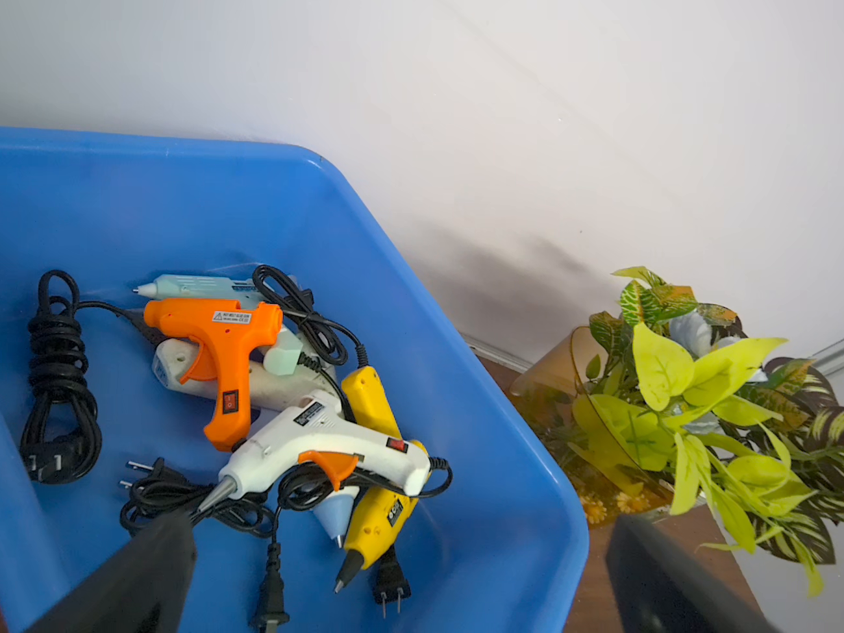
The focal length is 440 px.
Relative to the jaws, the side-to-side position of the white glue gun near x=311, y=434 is 5.3 centimetres to the left.
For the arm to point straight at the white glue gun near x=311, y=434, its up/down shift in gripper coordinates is 12.6 centimetres down.
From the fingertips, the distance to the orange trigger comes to 19.7 centimetres.
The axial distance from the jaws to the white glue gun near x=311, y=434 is 14.8 centimetres.
